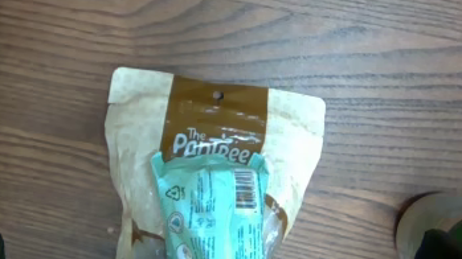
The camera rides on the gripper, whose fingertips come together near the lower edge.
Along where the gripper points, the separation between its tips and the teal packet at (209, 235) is 13cm.
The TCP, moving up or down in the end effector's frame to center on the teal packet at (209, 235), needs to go 12cm down.
